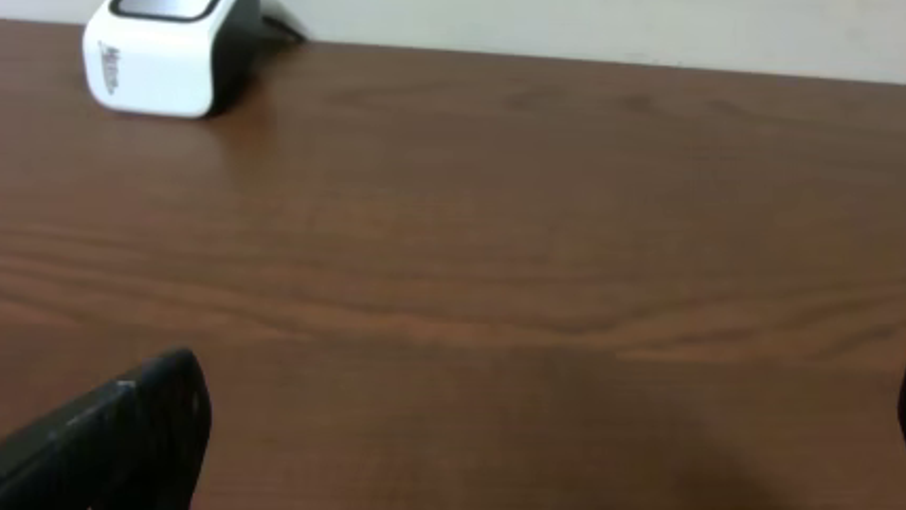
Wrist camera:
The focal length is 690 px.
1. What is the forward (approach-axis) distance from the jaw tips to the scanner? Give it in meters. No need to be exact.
0.36
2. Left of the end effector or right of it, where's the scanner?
left
